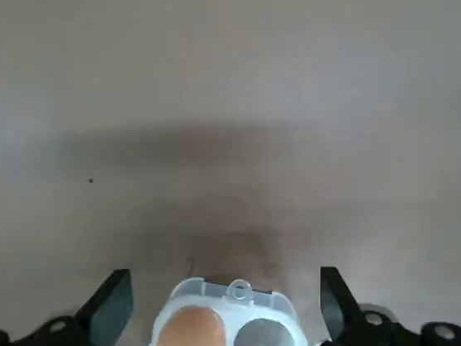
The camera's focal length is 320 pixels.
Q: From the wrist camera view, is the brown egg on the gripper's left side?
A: Yes.
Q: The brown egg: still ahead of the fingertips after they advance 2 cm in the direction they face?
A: Yes.
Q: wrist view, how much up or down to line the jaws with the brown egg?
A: Down: 5.4 cm.
